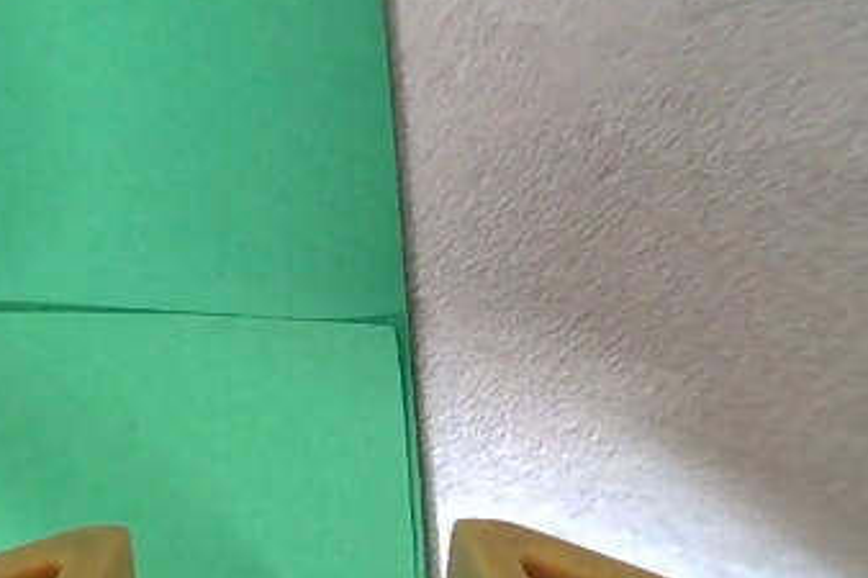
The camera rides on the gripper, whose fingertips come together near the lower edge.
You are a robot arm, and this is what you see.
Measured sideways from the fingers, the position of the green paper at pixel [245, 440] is 0.3 inches to the left.
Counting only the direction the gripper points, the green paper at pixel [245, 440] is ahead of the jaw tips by 1.6 inches.
